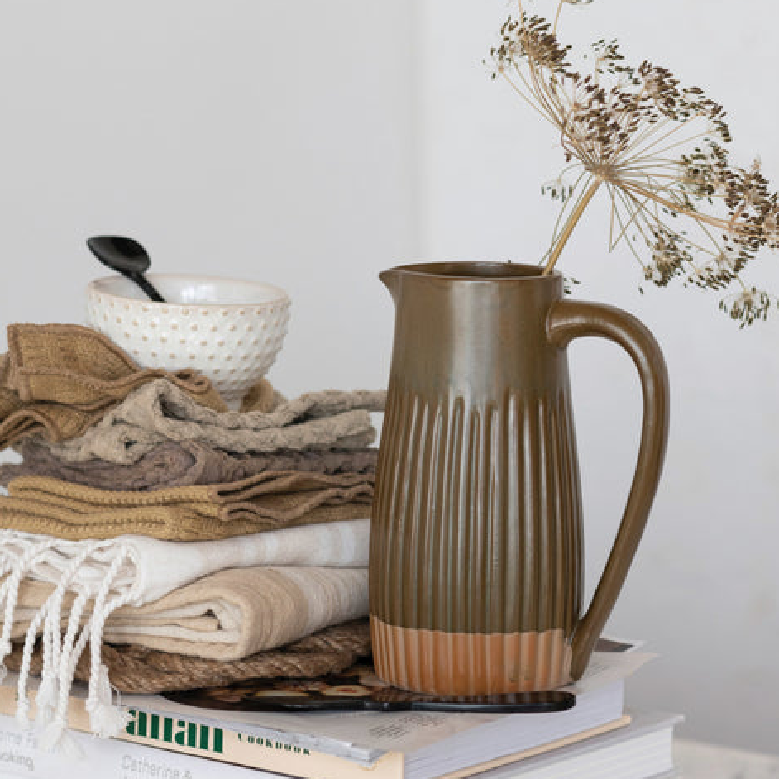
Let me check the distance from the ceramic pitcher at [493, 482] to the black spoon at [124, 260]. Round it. 1 ft.
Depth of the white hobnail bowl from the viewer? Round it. 4 ft.
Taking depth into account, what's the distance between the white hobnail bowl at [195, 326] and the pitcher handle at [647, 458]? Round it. 1 ft.
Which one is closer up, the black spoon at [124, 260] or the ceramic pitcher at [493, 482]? The ceramic pitcher.
